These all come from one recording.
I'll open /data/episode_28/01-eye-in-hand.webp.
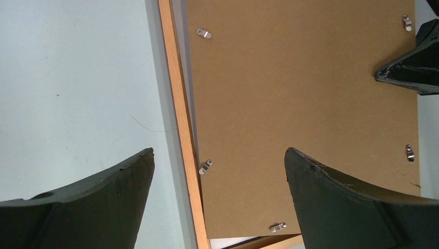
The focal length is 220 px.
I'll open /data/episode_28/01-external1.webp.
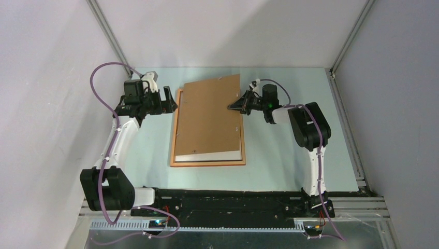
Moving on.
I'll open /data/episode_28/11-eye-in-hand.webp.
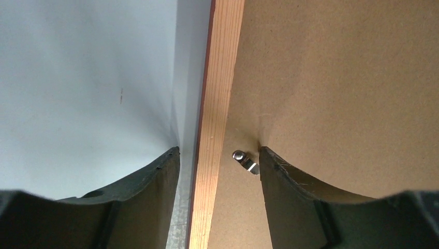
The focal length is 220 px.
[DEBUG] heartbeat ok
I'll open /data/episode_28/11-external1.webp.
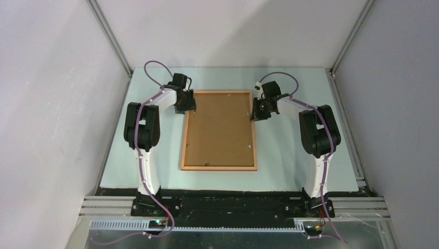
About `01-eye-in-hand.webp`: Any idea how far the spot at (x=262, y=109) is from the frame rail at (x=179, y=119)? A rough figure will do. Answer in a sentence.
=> The spot at (x=262, y=109) and the frame rail at (x=179, y=119) sit about 118 mm from each other.
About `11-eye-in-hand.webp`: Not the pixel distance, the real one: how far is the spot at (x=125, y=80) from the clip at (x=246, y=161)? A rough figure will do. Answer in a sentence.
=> The clip at (x=246, y=161) lies at a distance from the spot at (x=125, y=80) of about 95 mm.
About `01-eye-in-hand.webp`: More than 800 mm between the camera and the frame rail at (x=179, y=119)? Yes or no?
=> No.
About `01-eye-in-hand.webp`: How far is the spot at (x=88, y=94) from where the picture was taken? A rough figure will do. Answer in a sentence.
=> The depth of the spot at (x=88, y=94) is 296 mm.
